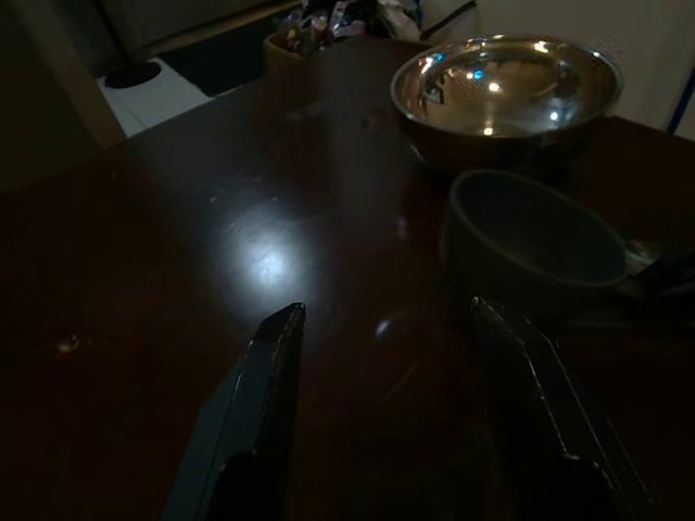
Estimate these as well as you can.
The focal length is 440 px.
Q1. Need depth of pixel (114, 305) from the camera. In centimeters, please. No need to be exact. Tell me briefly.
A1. From the lens, pixel (114, 305) is about 30 cm away.

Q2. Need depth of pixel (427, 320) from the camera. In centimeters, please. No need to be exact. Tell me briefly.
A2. From the lens, pixel (427, 320) is about 26 cm away.

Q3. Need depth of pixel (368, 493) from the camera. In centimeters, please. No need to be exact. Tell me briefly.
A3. From the lens, pixel (368, 493) is about 20 cm away.

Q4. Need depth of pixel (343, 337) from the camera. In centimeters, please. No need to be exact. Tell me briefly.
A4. From the lens, pixel (343, 337) is about 26 cm away.

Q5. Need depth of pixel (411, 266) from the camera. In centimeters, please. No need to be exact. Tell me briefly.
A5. From the lens, pixel (411, 266) is about 30 cm away.

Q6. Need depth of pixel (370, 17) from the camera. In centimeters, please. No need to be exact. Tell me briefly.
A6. From the lens, pixel (370, 17) is about 125 cm away.

